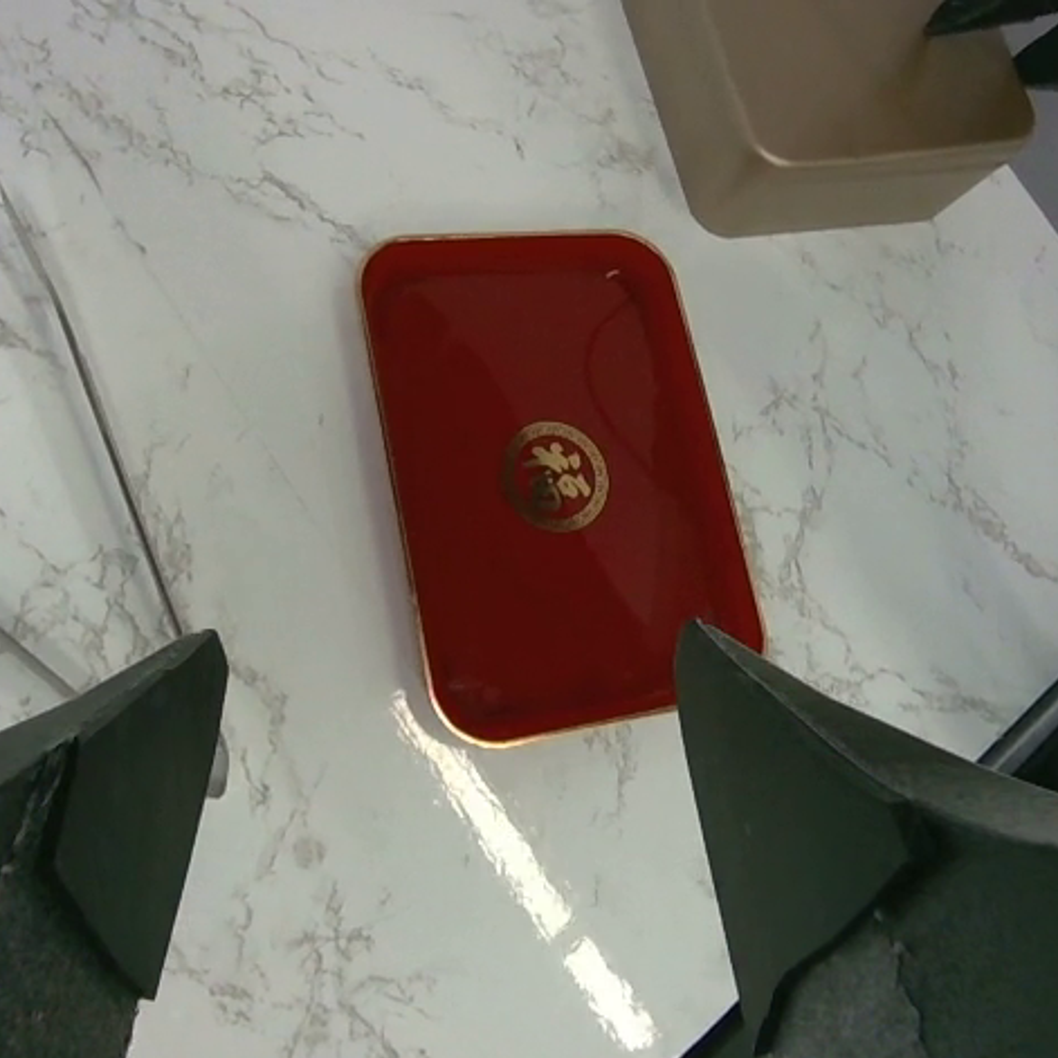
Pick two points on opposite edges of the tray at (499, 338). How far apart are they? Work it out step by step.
True span ≈ 23.9 cm
Edge pixels: (510, 234), (608, 723)
Span in the image = √((608 - 510)² + (723 - 234)²) = 499 px
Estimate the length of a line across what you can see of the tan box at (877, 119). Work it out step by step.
True span ≈ 20.0 cm
Edge pixels: (659, 119), (1034, 119)
Span in the image = 1034 - 659 = 375 px
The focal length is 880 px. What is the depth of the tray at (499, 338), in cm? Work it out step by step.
Distance from the camera = focal length · true span / span in the image = 880 · 23.9 / 499 = 42.1 cm
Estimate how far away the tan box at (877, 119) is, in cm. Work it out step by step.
Distance from the camera = focal length · true span / span in the image = 880 · 20.0 / 375 = 46.9 cm
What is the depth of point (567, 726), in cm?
38.3
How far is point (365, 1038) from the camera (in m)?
0.35
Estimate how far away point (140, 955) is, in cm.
10.8
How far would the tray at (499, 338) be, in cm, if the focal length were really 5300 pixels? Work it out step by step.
Distance from the camera = focal length · true span / span in the image = 5300 · 23.9 / 499 = 253.8 cm
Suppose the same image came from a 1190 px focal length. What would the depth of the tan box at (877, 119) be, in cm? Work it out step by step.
Distance from the camera = focal length · true span / span in the image = 1190 · 20.0 / 375 = 63.5 cm
